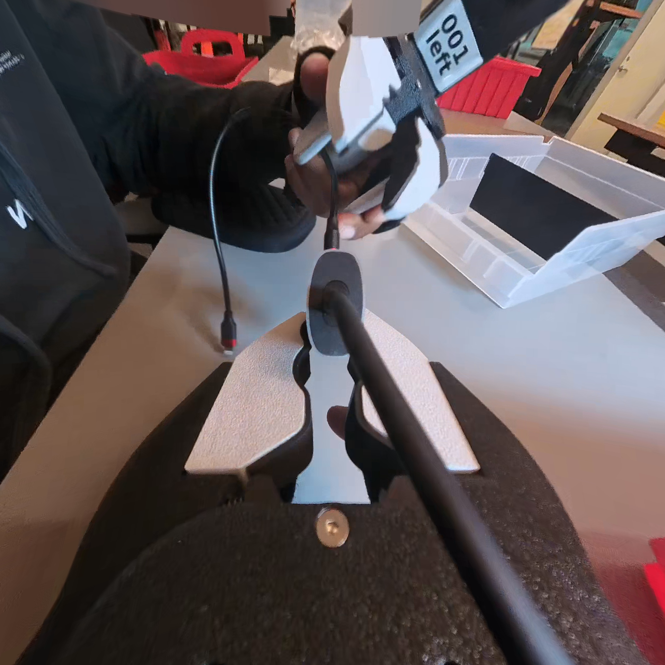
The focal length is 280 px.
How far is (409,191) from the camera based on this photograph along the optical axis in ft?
0.393

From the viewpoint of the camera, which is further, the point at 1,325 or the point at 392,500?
the point at 1,325

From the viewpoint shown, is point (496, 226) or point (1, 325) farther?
point (496, 226)

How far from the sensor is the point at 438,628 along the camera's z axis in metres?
0.039

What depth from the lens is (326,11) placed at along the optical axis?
3.366 ft

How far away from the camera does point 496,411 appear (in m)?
0.215

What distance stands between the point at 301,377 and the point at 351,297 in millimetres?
34

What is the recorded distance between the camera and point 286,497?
6.25 inches

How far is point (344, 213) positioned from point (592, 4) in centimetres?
354.7

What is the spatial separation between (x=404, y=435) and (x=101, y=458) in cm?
18.0

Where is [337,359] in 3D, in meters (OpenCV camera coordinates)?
(0.004, 0.022, 0.226)

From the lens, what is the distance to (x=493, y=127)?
2.132ft

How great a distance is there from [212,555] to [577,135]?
651.1 cm

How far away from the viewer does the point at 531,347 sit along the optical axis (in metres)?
0.267

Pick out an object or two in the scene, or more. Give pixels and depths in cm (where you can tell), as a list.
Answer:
- grey USB hub (335, 306): 7.8 cm
- grey table (485, 352): 25.4 cm
- clear plastic organiser box (540, 223)
- red-and-black USB plug (332, 240): 12.6 cm

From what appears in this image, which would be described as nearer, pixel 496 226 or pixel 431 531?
pixel 431 531

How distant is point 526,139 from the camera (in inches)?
15.93

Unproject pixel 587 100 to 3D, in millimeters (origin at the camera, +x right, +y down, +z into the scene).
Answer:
(3875, -3522, 4238)
